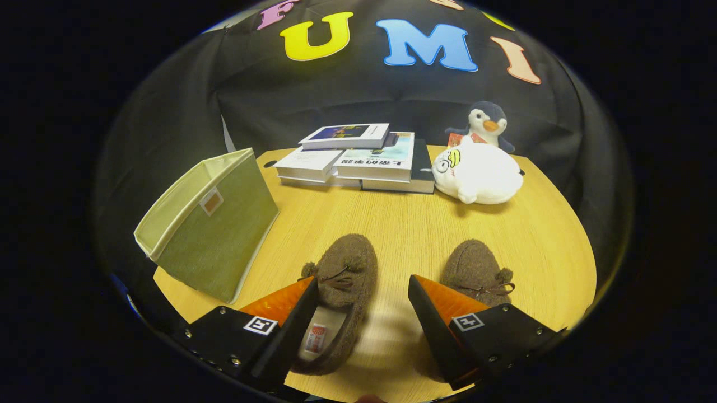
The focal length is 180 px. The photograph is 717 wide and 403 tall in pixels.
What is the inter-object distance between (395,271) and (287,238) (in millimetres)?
210

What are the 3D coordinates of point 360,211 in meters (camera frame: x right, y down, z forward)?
(-0.007, 0.007, 0.352)

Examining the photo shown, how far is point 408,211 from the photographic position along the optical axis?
334 millimetres

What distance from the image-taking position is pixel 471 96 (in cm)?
44.4

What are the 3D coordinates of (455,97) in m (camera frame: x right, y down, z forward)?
(0.322, -0.449, 0.469)

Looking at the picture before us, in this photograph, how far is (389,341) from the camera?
0.163 m

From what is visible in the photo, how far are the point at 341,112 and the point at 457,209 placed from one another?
583 millimetres

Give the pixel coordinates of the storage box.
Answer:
[215, 224]

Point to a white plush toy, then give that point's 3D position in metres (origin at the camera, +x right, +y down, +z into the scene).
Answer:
[476, 176], at (0.201, -0.065, 0.279)

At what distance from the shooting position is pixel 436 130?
589 mm

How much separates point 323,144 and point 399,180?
0.235 meters

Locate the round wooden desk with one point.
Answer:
(403, 224)

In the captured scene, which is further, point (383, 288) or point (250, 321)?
point (383, 288)

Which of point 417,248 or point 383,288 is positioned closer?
point 383,288

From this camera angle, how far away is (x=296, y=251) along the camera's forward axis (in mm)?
296

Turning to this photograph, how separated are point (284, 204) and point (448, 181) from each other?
366 millimetres

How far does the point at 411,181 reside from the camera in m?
0.362

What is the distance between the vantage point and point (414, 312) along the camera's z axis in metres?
0.190

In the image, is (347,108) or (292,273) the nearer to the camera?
(292,273)

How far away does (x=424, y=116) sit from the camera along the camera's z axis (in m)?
0.564

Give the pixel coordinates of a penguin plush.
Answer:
(487, 123)
